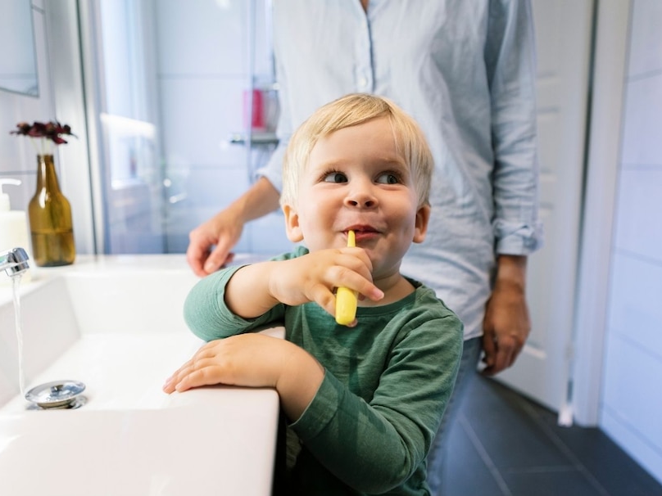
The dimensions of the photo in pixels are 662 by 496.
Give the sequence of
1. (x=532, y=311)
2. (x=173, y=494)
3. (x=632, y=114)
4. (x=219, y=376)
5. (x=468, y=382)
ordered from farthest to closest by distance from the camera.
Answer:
(x=532, y=311) → (x=632, y=114) → (x=468, y=382) → (x=219, y=376) → (x=173, y=494)

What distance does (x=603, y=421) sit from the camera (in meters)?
2.04

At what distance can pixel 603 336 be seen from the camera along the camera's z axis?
2.02m

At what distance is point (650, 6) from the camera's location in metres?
1.70

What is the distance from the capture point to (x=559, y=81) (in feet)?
6.82

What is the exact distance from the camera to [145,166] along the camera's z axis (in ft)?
4.77

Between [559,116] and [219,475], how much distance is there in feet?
6.64

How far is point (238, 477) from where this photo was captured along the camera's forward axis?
1.21 feet

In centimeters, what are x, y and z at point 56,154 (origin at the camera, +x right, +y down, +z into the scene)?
(-55, -19, 119)

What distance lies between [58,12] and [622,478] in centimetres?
190

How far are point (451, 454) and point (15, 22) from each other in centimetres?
165

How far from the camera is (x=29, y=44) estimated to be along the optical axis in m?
1.06

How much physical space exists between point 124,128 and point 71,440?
1.06m

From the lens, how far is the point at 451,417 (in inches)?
34.4

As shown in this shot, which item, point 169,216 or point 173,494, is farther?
point 169,216

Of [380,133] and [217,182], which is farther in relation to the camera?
[217,182]

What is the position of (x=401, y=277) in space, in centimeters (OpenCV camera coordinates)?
(8, 3, 69)

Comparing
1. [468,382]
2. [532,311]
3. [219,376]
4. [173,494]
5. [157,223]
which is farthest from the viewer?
[532,311]

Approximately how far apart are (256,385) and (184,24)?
1.12m

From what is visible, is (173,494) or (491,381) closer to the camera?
(173,494)

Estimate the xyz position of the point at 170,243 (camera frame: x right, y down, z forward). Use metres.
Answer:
(-0.38, -0.01, 1.41)

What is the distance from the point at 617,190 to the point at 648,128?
248 millimetres

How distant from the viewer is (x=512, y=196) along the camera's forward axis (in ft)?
2.96
